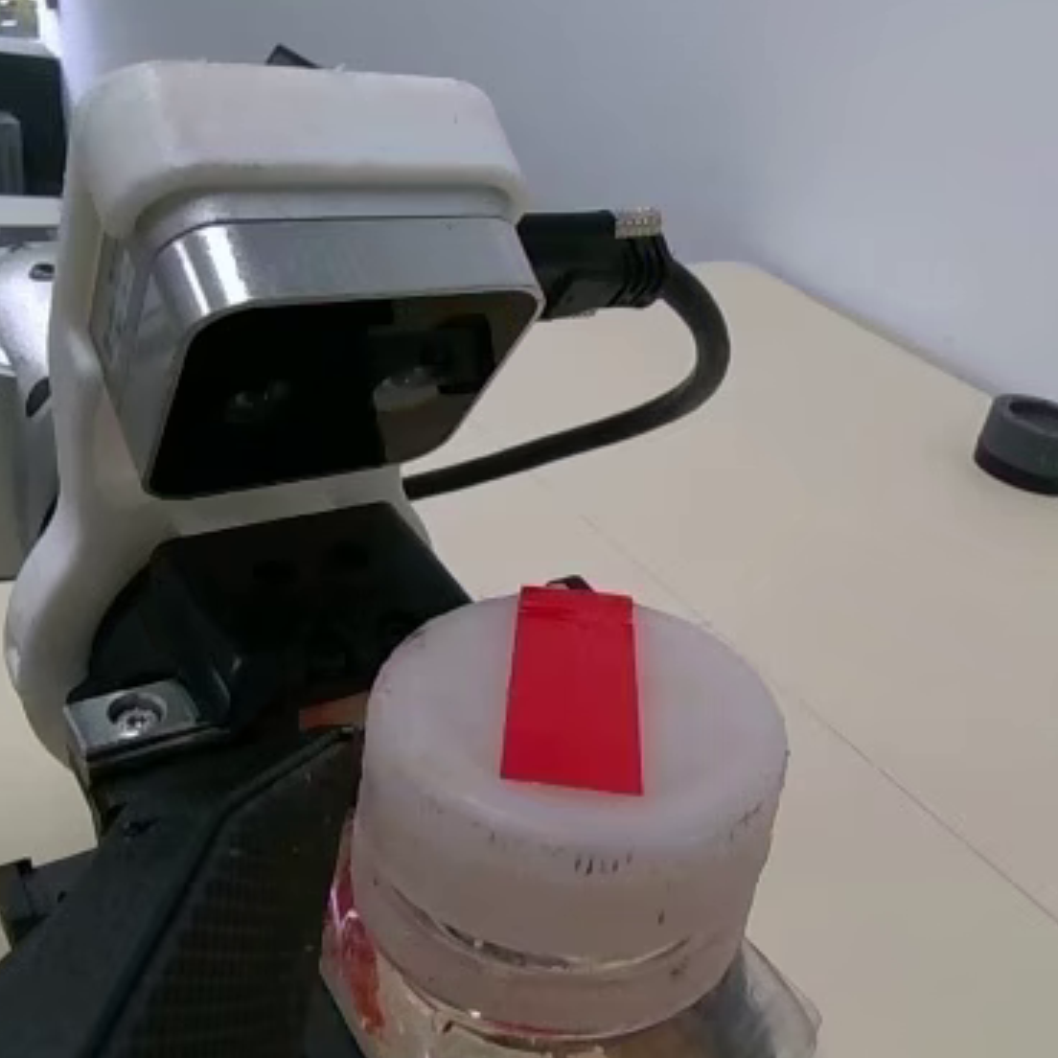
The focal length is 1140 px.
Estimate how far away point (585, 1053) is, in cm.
11.0
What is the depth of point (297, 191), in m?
0.116
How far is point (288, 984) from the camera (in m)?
0.084
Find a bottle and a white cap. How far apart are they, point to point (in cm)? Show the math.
Bottle: pixel (564, 1010), depth ≈ 10.6 cm
White cap: pixel (550, 909), depth ≈ 10.0 cm
Difference in the image plane ≈ 1.1 cm
Depth difference = 10.6 − 10.0 = 0.6 cm
Distance = √(difference in the image plane² + depth difference²) = √(1.1² + 0.6²) = 1.3 cm
